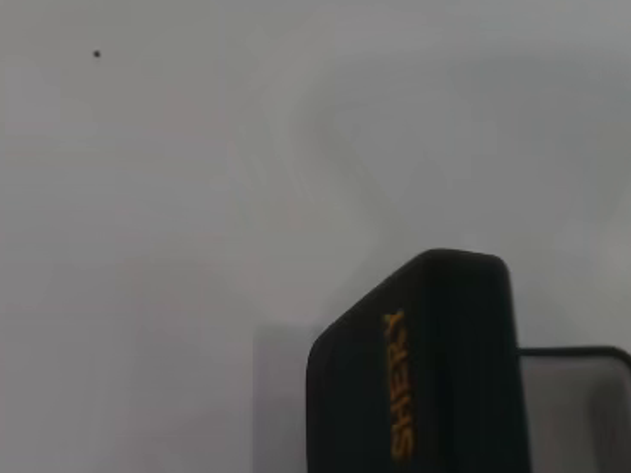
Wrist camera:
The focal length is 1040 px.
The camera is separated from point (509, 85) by 12.7 inches.
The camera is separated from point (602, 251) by 11.9 inches.
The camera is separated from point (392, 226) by 11.8 inches.
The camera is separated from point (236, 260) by 11.4 inches.
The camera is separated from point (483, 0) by 13.3 inches.
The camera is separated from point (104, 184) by 11.6 inches.
